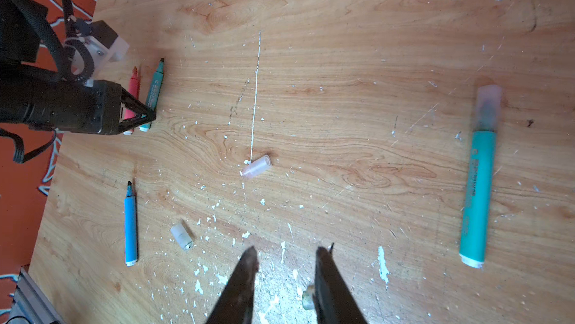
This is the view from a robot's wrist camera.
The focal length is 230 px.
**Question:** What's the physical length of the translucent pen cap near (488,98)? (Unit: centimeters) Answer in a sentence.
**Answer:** End to end, the translucent pen cap near (488,98) spans about 3.5 cm.

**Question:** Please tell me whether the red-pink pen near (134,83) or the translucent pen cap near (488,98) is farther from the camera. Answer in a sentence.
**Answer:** Comparing how far the red-pink pen near (134,83) and the translucent pen cap near (488,98) are from the camera, the farther is the red-pink pen.

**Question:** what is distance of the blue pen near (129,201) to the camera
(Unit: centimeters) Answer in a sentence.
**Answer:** The distance between the lens and the blue pen near (129,201) is 37.5 cm.

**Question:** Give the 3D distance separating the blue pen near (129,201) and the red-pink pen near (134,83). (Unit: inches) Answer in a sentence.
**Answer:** Measured in 3D, the distance from the blue pen near (129,201) to the red-pink pen near (134,83) is 8.0 in.

